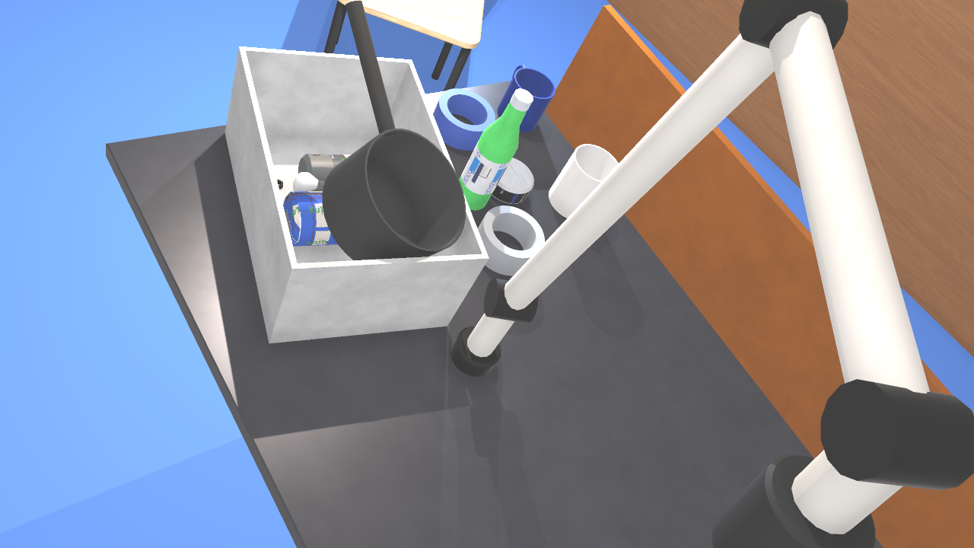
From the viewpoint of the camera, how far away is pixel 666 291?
54.33 inches

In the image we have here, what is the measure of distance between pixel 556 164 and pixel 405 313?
0.52 m

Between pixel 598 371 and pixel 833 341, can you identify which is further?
pixel 833 341

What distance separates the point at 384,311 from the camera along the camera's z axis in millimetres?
1067

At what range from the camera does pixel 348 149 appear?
1.29 m

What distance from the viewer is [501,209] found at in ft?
4.20

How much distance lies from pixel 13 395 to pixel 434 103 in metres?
1.13

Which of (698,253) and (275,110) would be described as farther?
(698,253)

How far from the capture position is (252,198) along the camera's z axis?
1.08 meters

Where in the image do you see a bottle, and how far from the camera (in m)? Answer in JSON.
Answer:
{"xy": [494, 152], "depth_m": 1.221}

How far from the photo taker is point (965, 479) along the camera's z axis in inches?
16.05

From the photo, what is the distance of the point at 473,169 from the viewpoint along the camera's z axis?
4.143 ft

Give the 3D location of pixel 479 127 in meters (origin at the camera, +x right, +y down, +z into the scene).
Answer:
(-0.014, -0.256, 1.378)

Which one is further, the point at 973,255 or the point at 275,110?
the point at 973,255

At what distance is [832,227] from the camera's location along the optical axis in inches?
18.63

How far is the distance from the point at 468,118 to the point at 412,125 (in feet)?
0.85

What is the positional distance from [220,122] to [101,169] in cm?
38.9

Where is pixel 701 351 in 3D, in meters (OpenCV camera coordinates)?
(0.360, 0.130, 1.326)
